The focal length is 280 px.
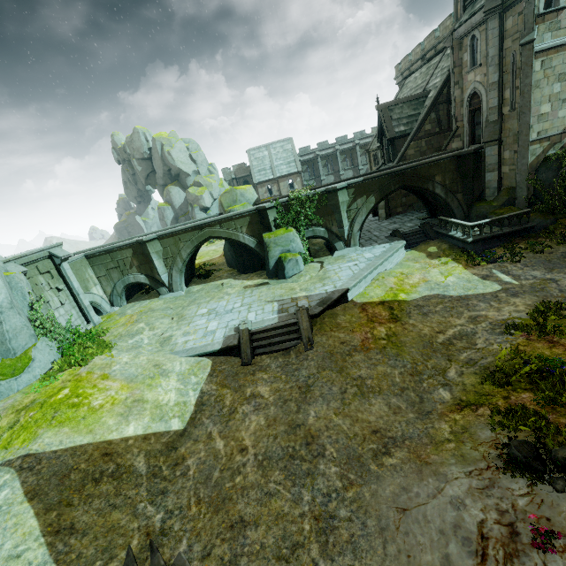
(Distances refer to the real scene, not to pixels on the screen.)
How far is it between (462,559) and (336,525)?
2.67 m

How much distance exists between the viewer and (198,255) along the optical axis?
3553 cm

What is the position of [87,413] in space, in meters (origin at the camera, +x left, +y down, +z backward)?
(7.05, 4.72, -10.23)

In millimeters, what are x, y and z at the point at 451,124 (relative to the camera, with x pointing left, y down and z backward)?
(-15469, -14576, -25984)

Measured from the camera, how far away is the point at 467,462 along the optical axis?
22.8 ft

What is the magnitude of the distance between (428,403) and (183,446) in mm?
8391

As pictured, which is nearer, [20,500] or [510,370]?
[20,500]

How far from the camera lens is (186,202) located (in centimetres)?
5147

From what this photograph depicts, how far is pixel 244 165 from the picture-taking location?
53.9m

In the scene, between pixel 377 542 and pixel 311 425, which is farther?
pixel 311 425

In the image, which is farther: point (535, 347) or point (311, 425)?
point (535, 347)

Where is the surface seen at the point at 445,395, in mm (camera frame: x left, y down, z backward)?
(-5519, 3835, -9625)

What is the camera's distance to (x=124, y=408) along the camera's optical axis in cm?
1058

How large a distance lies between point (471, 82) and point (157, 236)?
2525 cm

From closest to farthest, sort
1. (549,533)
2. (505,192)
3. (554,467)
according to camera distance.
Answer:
(549,533), (554,467), (505,192)

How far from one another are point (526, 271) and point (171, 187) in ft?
167

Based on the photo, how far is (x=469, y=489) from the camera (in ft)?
20.8

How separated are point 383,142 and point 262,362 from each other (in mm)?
26724

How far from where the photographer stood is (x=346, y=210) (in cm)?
2084

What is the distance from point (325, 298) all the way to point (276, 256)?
6192 millimetres

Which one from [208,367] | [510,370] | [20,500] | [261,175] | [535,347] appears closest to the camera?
[20,500]

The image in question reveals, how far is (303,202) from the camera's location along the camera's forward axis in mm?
20359

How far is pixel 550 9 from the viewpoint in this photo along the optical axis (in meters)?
15.0
